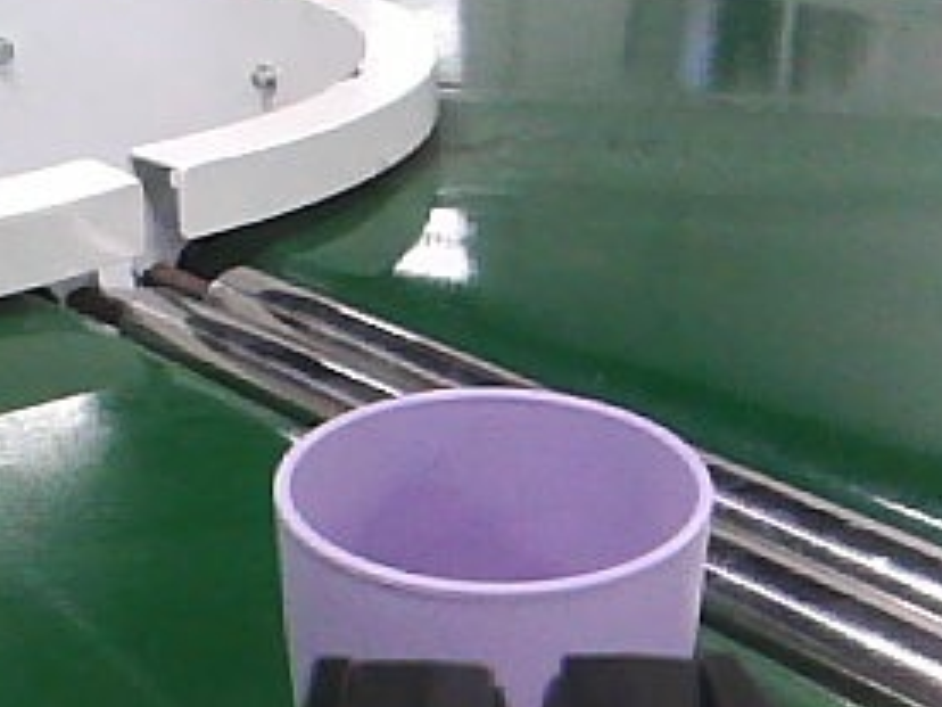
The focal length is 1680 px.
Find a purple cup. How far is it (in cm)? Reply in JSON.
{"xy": [510, 531], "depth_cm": 33.6}
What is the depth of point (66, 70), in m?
1.103
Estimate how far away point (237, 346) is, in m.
0.612
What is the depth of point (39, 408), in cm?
55.7
